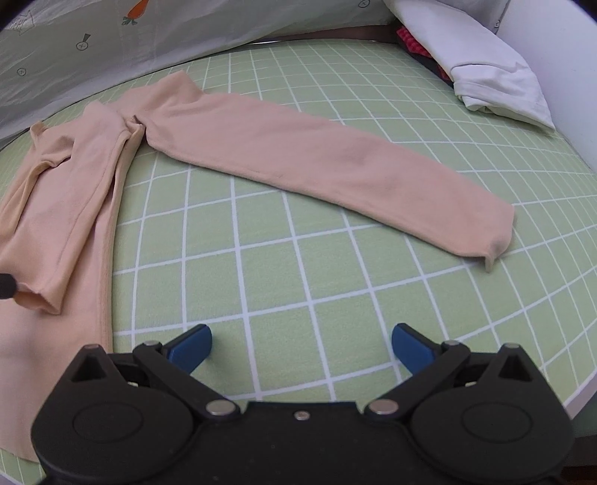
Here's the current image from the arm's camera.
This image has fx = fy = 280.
Q: Roughly how far is the folded white garment seen at (485, 63) from the mat seen at (298, 260) in the actual scene, in mm?
A: 441 mm.
Q: Is the spot at pixel (449, 45) nearer to the camera than the mat seen at (298, 260), or the other way round?
A: The mat seen at (298, 260).
Q: I need to know if the folded white garment seen at (485, 63) is closer than 200 mm to the camera.
A: No.
